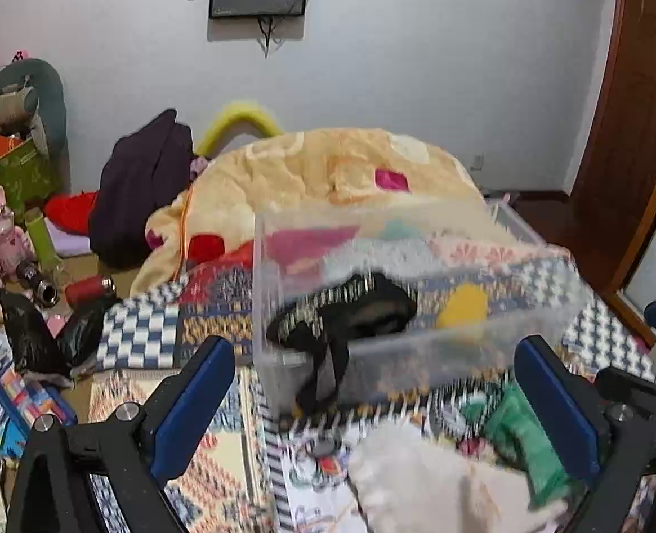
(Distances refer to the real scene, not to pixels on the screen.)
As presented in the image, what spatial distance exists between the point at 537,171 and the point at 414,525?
7.758 feet

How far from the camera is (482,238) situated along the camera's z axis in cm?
36.0

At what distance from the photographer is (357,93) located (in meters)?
1.455

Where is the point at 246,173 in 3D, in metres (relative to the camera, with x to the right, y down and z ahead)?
(-0.196, -0.216, 0.781)

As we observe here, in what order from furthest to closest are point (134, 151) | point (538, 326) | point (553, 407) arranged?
point (134, 151) > point (538, 326) > point (553, 407)

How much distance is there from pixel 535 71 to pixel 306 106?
1.327 metres

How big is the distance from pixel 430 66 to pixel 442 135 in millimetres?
391

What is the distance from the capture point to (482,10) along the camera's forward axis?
1.240 m

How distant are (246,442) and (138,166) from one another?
751 millimetres

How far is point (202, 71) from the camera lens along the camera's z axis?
49.56 inches

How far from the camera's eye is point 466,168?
71.77 inches

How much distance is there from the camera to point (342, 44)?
4.252 ft

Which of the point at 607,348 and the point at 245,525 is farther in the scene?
the point at 607,348

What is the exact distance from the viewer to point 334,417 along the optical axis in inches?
9.26

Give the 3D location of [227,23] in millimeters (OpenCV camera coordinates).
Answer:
(-465, -995, 1150)

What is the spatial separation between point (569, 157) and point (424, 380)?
2.461 meters

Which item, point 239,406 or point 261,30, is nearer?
point 239,406

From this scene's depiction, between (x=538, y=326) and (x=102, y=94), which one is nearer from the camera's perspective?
(x=538, y=326)

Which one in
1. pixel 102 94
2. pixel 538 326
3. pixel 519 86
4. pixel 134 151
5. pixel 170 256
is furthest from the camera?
pixel 519 86

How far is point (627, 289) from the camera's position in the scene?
110.3 centimetres

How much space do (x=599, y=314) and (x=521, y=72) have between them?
1801mm

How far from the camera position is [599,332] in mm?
278

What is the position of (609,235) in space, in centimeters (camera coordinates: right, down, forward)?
(178.0, -16.7, 166.5)
